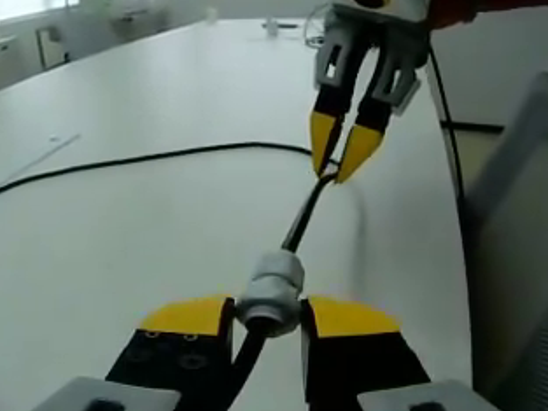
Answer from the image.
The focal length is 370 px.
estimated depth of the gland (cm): 12.2
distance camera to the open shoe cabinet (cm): Not in this picture
